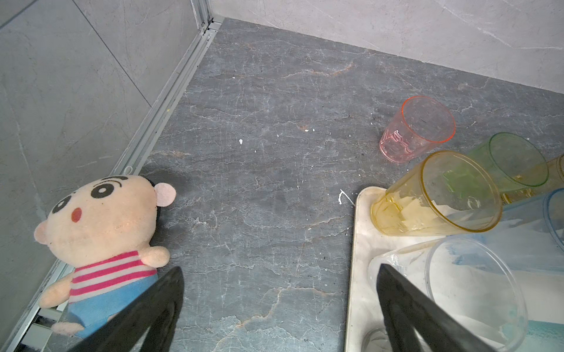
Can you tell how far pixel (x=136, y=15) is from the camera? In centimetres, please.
Pixel (x=136, y=15) sits about 35.7 cm away.

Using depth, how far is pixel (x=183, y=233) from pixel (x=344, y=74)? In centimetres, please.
Estimated: 44.4 cm.

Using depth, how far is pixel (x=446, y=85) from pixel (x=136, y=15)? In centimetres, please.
I get 66.3 cm.

